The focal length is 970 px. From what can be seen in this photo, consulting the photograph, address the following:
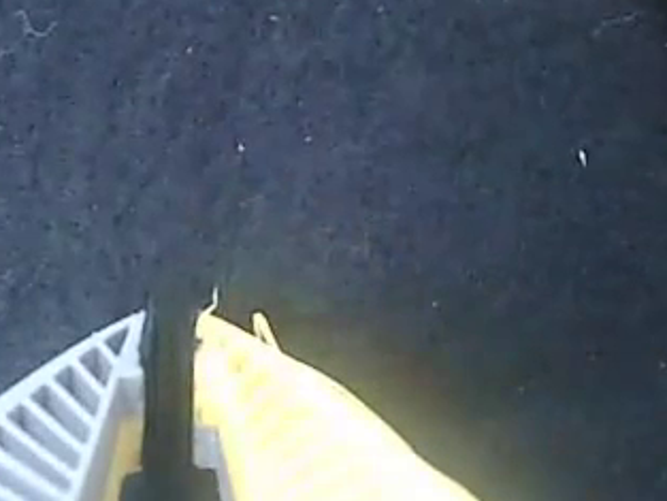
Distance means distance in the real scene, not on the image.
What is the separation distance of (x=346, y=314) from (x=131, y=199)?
0.04 meters

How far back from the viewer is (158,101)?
5.40 inches

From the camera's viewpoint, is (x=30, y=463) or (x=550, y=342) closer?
(x=30, y=463)

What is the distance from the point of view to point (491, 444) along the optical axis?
14.2 centimetres

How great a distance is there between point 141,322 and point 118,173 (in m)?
0.02

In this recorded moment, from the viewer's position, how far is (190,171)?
0.451 ft

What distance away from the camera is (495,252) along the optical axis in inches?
5.62

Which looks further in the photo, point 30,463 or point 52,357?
point 52,357

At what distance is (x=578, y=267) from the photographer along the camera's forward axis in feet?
0.47

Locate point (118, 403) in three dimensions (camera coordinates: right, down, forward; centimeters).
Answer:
(-2.5, 1.8, 11.2)

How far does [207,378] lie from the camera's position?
11.8 cm

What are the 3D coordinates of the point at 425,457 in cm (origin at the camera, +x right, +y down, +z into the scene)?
(1.3, 2.9, 14.1)

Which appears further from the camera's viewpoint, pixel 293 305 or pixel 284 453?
pixel 293 305

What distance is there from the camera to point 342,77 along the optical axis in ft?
0.46

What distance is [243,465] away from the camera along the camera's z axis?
0.336 ft

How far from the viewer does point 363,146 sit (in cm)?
14.1

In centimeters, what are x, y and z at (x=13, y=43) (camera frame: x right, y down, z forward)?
(-4.6, -3.0, 13.5)

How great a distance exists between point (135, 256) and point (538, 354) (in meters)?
0.06

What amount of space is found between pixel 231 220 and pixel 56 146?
2.7 centimetres

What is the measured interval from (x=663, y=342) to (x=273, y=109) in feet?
0.21
